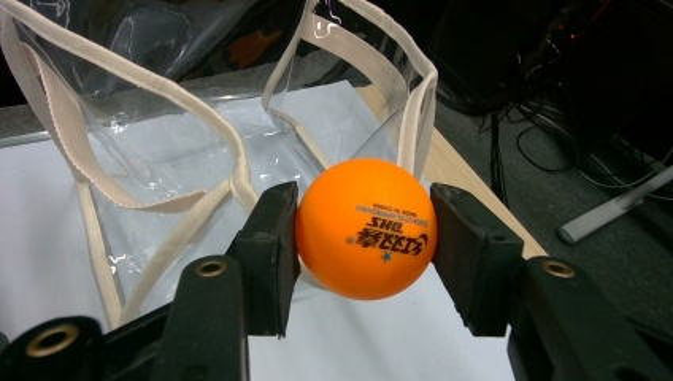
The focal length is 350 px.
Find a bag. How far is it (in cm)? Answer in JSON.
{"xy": [323, 92], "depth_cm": 49.8}
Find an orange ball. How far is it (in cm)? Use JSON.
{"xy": [365, 223], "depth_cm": 7.1}
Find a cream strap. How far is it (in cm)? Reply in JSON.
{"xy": [65, 115], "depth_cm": 20.7}
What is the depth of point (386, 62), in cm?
30.8
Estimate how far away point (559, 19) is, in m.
1.449
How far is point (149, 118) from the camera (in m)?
0.407
